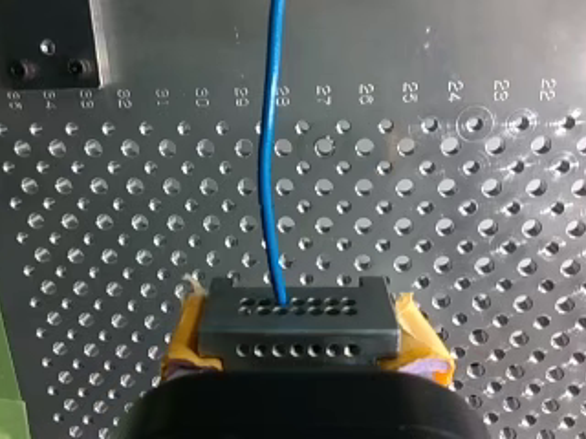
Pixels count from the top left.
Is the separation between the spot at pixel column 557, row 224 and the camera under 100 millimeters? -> No.
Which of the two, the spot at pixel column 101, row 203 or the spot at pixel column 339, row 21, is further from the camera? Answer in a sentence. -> The spot at pixel column 101, row 203 is more distant.
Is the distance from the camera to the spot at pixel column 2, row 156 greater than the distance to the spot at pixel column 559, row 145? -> Yes.
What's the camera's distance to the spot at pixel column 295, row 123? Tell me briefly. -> Close to 269 millimeters.
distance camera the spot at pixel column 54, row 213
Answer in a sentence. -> Its depth is about 302 millimeters.
